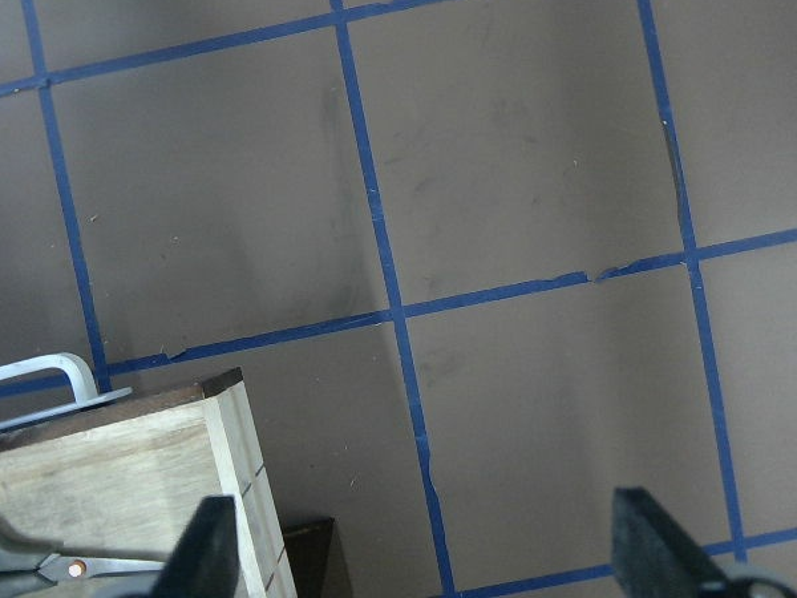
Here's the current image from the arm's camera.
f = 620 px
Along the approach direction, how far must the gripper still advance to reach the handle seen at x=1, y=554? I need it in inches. 7.7 inches
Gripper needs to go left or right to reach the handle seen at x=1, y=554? left
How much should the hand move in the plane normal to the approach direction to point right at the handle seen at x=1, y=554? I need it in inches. left 9.4 inches and down 5.1 inches
